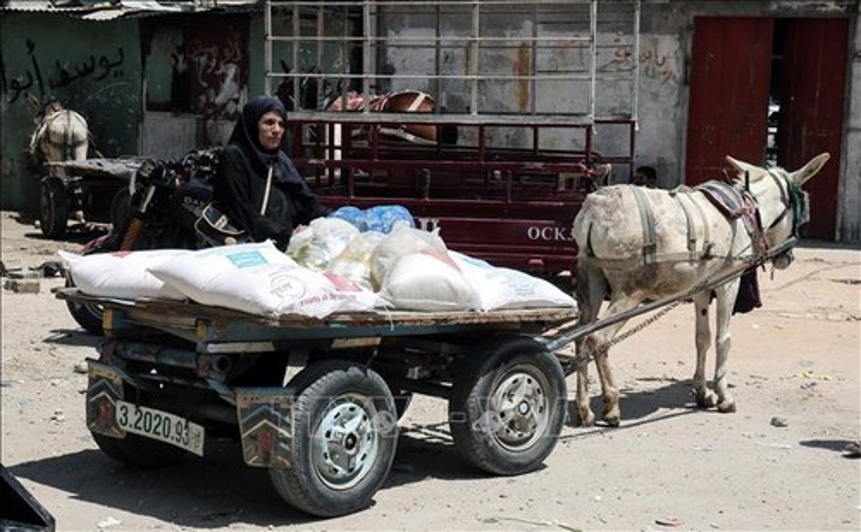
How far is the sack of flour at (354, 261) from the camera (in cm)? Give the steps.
Endpoints: (372, 231), (363, 288)
Physical span ≈ 27.5 cm
Span in pixels = √((372 − 363)² + (288 − 231)²) = 58 px
Focal length ≈ 1330 px
Depth = focal length × physical span / span in pixels = 1330 × 27.5 / 58 = 630.6 cm
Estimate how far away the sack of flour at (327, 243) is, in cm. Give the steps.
Endpoints: (341, 218), (300, 265)
Physical span ≈ 29.8 cm
Span in pixels = √((341 − 300)² + (265 − 218)²) = 62 px
Depth = focal length × physical span / span in pixels = 1330 × 29.8 / 62 = 639.3 cm
